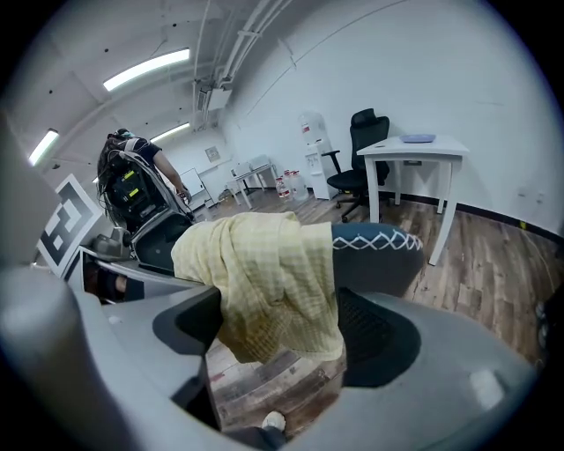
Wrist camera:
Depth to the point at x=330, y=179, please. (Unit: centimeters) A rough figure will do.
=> About 135 centimeters
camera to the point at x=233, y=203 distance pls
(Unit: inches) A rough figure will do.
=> About 150 inches
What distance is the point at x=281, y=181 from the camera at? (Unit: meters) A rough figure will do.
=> About 2.25 meters
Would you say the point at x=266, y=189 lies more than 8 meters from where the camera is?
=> No
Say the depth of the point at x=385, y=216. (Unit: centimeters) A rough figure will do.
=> About 117 centimeters
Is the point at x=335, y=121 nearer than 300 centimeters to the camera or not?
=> Yes
